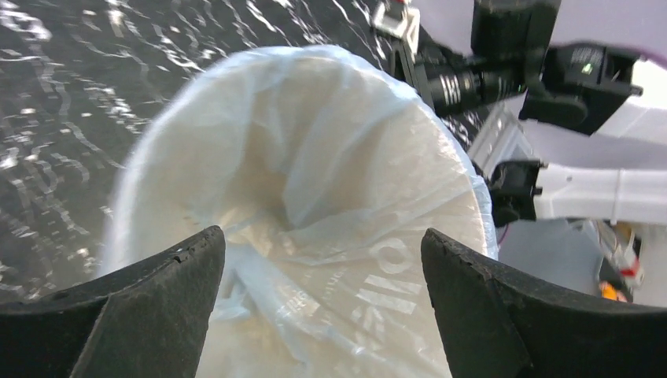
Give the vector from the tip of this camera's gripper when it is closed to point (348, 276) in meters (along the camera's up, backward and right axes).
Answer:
(-0.060, -0.167, 0.022)

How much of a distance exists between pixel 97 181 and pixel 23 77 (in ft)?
0.416

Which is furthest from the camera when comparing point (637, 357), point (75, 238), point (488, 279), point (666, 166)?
point (666, 166)

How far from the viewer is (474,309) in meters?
0.094

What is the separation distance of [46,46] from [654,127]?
61.6 centimetres

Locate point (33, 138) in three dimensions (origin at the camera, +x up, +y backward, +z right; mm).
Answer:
(54, -337, -295)

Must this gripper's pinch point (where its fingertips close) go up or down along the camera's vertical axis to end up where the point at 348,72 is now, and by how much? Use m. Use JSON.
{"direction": "up", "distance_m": 0.095}

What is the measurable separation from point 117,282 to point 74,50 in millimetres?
408

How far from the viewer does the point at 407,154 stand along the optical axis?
25.4 centimetres

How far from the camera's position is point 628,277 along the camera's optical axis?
81.5cm

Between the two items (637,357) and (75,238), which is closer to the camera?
(637,357)

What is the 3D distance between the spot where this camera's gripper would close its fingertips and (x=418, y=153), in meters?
0.131

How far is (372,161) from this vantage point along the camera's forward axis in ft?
0.886

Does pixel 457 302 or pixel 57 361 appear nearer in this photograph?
pixel 57 361

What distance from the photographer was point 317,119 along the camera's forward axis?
25.5cm

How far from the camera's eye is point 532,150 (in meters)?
0.751

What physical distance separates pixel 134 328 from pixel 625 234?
1.137 m

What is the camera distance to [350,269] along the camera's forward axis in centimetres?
31.6

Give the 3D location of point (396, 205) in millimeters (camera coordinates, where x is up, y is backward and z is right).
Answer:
(-10, -274, 56)

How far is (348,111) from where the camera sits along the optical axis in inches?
9.63

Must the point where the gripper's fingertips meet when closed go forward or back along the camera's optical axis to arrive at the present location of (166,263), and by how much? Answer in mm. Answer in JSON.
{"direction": "back", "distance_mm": 53}

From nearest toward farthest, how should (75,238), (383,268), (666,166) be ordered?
(383,268) → (75,238) → (666,166)

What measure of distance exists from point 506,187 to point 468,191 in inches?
11.01

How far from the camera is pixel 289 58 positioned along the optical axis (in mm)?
201

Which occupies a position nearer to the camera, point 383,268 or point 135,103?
point 383,268

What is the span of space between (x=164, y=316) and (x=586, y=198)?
496 millimetres

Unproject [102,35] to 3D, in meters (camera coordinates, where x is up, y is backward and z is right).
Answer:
(0.181, -0.388, -0.260)
